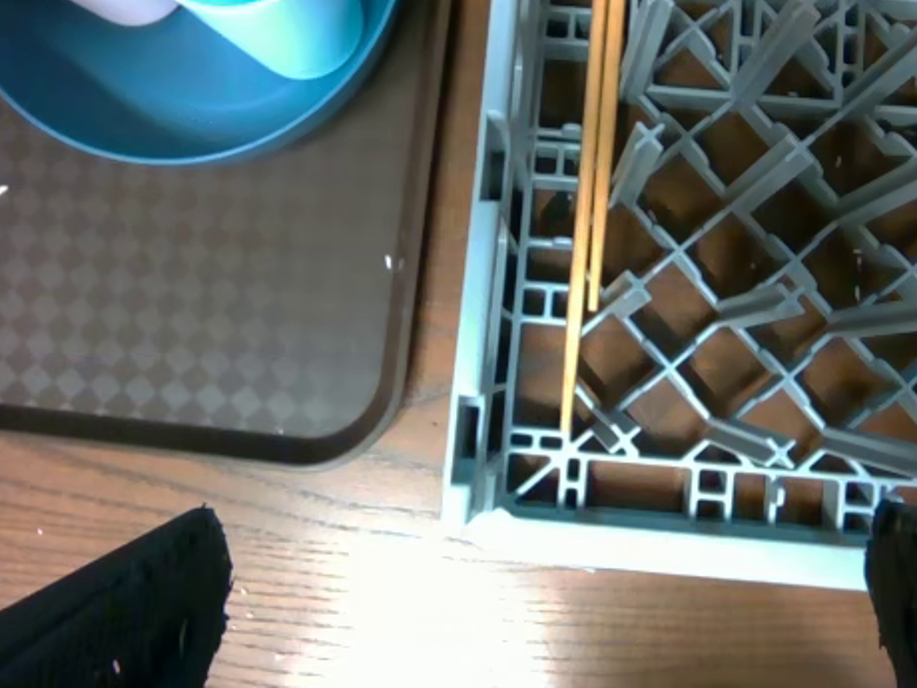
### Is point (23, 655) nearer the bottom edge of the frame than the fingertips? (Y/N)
Y

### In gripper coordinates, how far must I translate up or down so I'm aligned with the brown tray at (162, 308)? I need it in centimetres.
down 5.2 centimetres

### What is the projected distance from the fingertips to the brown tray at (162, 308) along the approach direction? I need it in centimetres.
21.7 centimetres

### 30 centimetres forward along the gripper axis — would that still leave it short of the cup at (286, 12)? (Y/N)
N

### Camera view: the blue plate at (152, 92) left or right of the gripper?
left

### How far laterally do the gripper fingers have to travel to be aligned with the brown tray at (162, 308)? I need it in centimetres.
left 18.4 centimetres

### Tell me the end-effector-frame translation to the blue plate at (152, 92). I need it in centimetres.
left 19.2 centimetres, up 4.4 centimetres, forward 26.6 centimetres

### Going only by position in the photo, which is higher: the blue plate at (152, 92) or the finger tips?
the blue plate at (152, 92)

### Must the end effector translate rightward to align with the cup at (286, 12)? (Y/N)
N

